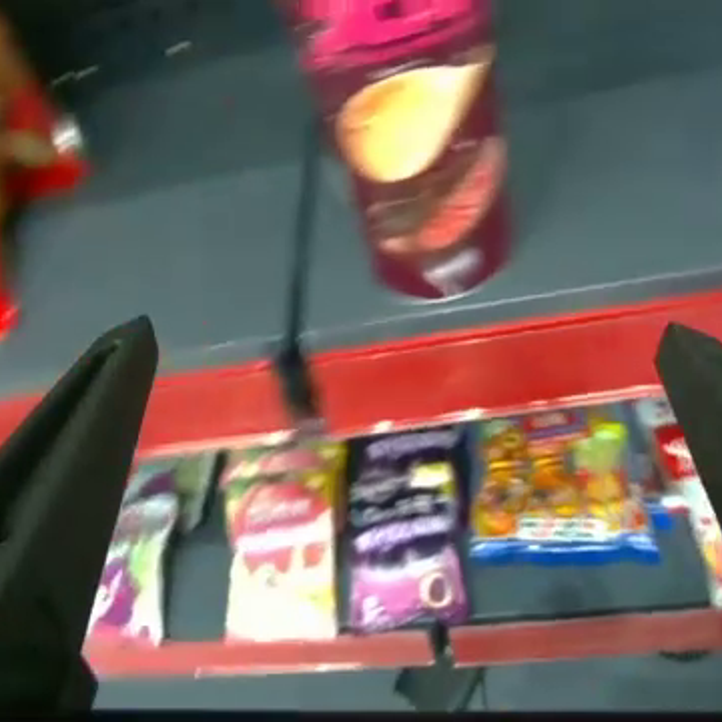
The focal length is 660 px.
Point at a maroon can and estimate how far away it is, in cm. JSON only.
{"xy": [396, 53], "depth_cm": 19.2}
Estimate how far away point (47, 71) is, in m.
0.496
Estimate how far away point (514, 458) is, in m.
0.617
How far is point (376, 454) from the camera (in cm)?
67.0
